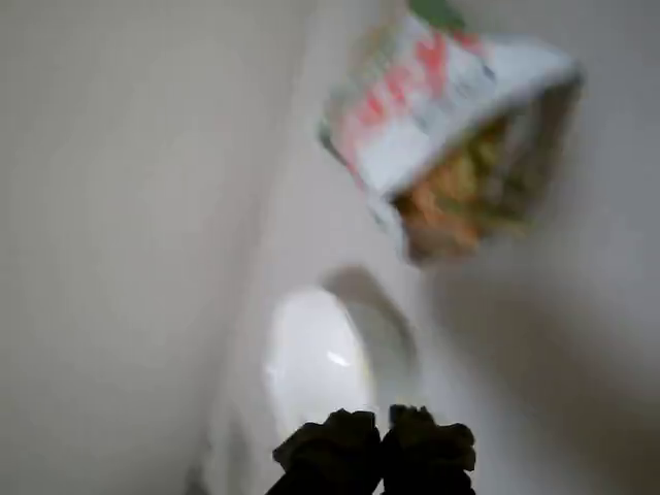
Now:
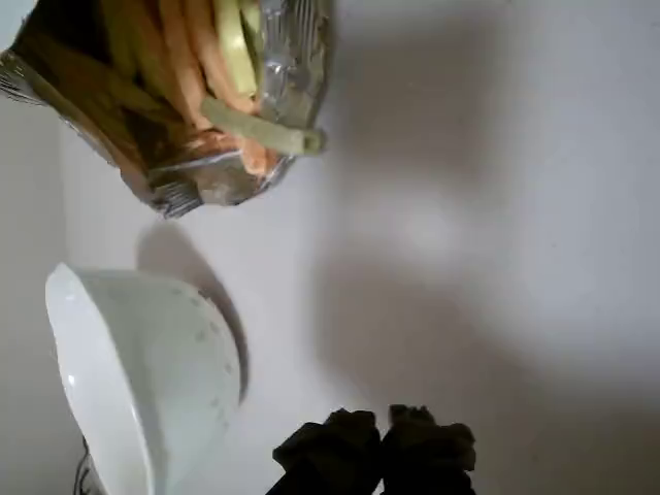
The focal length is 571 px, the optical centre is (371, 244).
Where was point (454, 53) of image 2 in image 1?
out of view
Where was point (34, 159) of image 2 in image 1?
[230, 186]
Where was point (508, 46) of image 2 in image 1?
out of view
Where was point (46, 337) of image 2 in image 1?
[215, 354]
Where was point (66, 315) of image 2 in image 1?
[299, 325]
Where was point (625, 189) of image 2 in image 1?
out of view
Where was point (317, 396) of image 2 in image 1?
[522, 407]
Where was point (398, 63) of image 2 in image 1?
[625, 154]
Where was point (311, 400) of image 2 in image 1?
[517, 411]
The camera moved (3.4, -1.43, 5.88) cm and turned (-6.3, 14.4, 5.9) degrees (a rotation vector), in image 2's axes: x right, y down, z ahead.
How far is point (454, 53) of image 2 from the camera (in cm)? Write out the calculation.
Match in image 1: out of view, so can't triangulate
Estimated depth ~ 13.5 cm
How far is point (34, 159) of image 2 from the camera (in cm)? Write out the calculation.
Match in image 1: (230, 186)
Lens distortion: too large to triangulate
Estimated depth ~ 43.8 cm
